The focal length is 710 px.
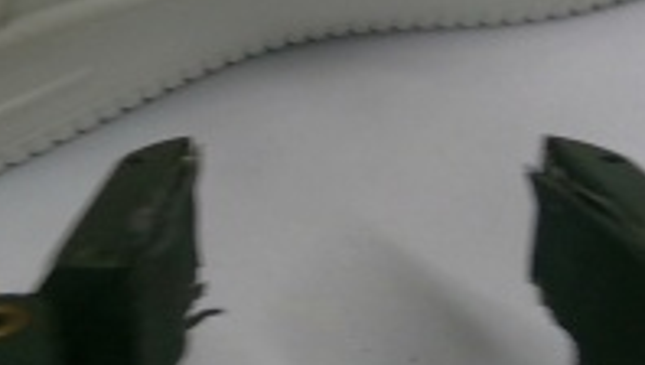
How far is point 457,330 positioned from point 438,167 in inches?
1.35

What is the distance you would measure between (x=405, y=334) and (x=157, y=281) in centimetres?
6.2

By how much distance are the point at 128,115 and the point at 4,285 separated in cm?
4.4

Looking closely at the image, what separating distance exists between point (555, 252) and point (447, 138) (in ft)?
0.204

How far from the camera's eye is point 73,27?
12.8 cm

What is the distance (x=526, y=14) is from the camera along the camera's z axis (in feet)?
0.528

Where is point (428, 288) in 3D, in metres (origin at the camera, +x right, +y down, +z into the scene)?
(0.019, 0.019, 0.129)

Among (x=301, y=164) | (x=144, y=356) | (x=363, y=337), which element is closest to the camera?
(x=144, y=356)

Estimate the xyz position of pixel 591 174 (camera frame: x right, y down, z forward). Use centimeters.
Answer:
(3.2, -0.1, 8.4)

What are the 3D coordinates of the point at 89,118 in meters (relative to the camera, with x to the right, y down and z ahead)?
(-0.050, -0.014, 0.149)

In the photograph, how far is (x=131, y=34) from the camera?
0.136m

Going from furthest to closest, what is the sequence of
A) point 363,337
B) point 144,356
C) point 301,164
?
point 301,164, point 363,337, point 144,356

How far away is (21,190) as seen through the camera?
0.146m

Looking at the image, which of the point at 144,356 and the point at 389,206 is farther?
the point at 389,206

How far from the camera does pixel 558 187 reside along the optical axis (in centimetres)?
8.7

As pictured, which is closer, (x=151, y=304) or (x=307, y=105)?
(x=151, y=304)

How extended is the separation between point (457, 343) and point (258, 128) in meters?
0.061

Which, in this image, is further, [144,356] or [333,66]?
[333,66]

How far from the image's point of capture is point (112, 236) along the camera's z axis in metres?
0.073

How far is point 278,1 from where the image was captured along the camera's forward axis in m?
0.142

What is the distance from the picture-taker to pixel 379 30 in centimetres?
16.5

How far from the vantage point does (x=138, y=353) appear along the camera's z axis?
69 mm
